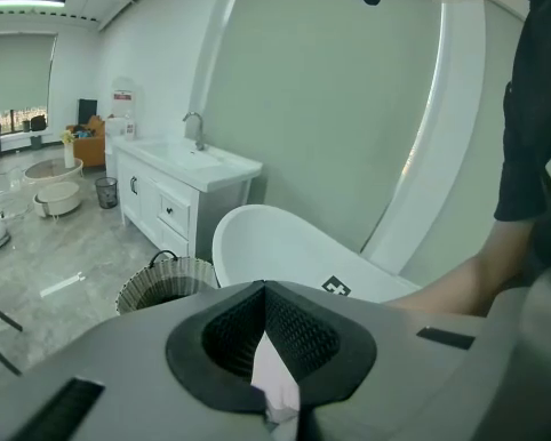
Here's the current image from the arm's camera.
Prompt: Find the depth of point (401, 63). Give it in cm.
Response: 63.8 cm

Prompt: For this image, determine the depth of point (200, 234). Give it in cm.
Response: 85.3 cm

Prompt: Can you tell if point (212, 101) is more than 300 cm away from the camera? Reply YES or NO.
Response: NO

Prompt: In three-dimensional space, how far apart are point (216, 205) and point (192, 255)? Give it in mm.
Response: 318 mm

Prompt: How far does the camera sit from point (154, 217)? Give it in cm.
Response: 95.5 cm

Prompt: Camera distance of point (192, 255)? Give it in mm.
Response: 901 mm

